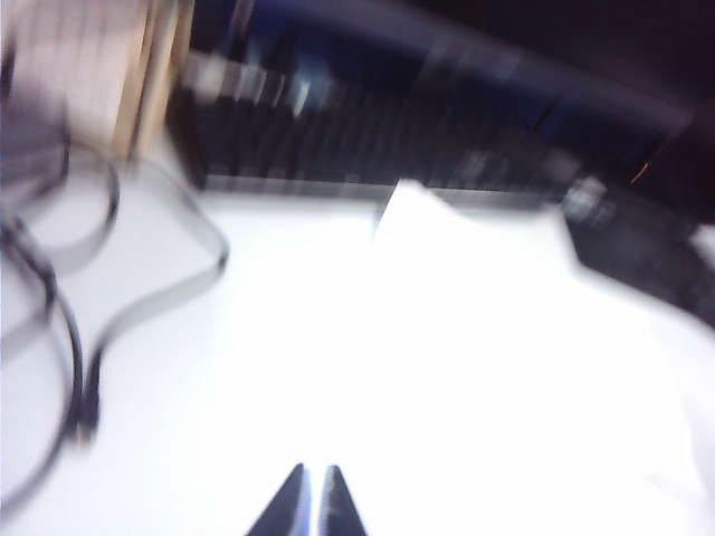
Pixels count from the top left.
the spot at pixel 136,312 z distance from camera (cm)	29
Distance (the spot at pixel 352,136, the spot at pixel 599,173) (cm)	49
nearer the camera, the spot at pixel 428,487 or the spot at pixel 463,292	spot at pixel 428,487
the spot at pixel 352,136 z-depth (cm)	47
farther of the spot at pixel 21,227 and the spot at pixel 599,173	spot at pixel 599,173
